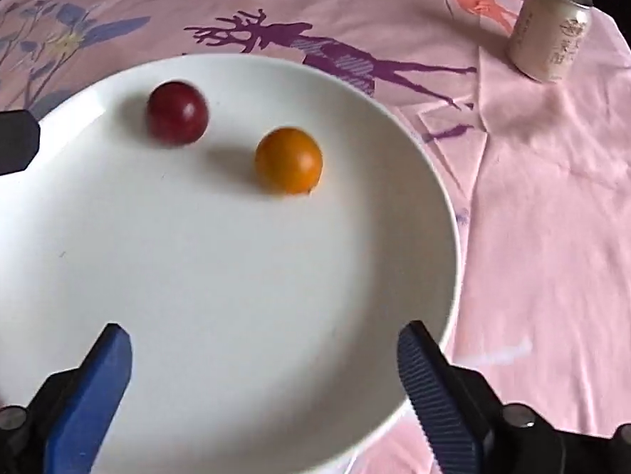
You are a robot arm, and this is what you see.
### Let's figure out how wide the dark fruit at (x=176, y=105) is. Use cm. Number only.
3.7

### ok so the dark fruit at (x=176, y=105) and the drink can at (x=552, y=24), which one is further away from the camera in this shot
drink can

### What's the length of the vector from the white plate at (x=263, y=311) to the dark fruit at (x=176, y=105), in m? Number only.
0.126

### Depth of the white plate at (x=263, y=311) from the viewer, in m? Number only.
0.212

